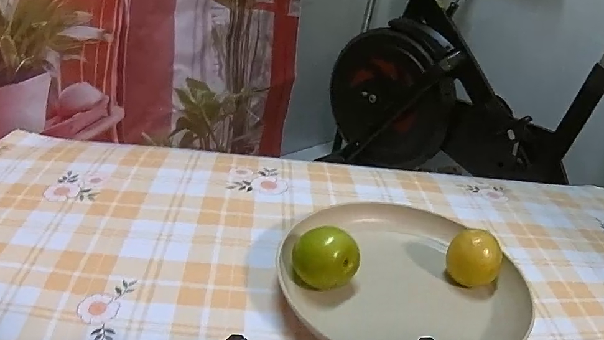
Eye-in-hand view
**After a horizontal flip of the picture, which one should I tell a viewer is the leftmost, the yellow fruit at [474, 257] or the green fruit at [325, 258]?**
the yellow fruit

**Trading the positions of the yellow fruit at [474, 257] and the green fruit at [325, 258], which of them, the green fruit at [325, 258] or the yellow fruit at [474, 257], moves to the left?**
the yellow fruit

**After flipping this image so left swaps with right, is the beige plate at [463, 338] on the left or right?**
left

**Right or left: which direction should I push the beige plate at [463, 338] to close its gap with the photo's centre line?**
left

